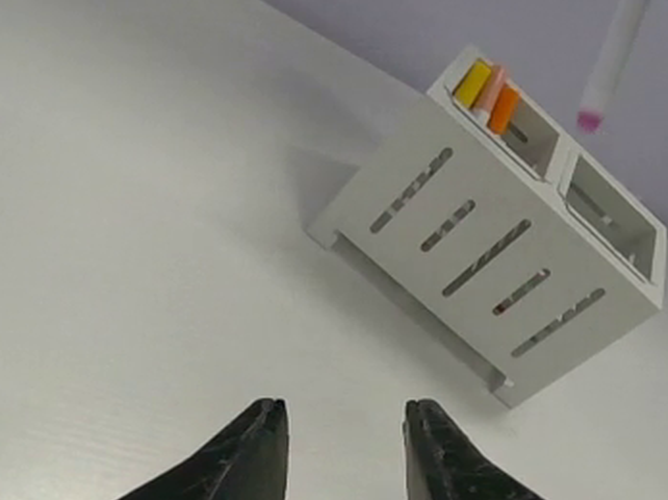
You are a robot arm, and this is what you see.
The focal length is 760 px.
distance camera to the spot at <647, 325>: 70.1 centimetres.
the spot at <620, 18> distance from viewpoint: 36.6 centimetres.
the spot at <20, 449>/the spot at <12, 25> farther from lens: The spot at <12, 25>.
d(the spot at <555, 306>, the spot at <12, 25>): 36.5 centimetres.
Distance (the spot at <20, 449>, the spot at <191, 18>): 36.6 centimetres.
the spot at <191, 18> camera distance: 57.7 centimetres.
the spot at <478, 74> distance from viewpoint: 48.5 centimetres.
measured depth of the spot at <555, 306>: 45.8 centimetres.
